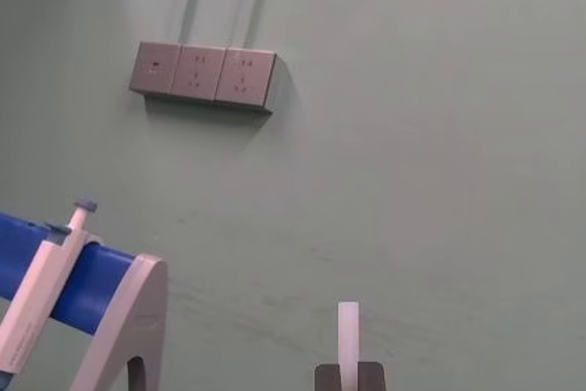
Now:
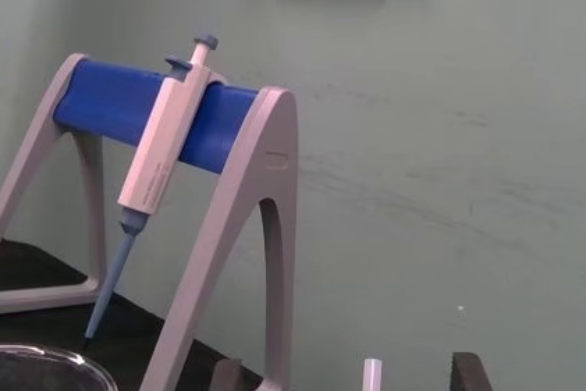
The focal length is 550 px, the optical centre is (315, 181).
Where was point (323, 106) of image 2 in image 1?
[187, 231]
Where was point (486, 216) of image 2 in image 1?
[332, 344]
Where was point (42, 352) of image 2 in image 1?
out of view
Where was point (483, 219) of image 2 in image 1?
[330, 346]
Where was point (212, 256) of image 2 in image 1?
out of view
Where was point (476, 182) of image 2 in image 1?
[324, 313]
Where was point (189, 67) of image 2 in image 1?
[68, 231]
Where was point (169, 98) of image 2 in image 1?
[45, 261]
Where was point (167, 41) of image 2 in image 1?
[29, 149]
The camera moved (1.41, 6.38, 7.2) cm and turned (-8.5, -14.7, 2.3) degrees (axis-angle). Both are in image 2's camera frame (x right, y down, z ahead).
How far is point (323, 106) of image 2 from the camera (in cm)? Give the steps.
In image 1: (187, 231)
Lens distortion: small
Corrected for the turn = (187, 231) rotated by (8.5, 14.7, -2.3) degrees = (331, 151)
Parallax in y = 151 - 106 = 45 px
Pixels from centre = 151 - 181 = -30 px
Depth = (focal length * move down - pixels from centre * move ahead) / parallax = (550 * 6.38 - (-30) * 7.2) / 45 = (3509 - (-216)) / 45 = 3725 / 45 = 82.8 cm
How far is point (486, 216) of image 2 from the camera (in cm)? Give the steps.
In image 1: (332, 344)
Lens distortion: small
Corrected for the turn = (332, 344) rotated by (8.5, 14.7, -2.3) degrees = (480, 259)
Parallax in y = 259 - 216 = 43 px
Pixels from centre = 259 - 181 = 78 px
Depth = (focal length * move down - pixels from centre * move ahead) / parallax = (550 * 6.38 - 78 * 7.2) / 43 = (3509 - 561.6) / 43 = 2947.4 / 43 = 68.5 cm
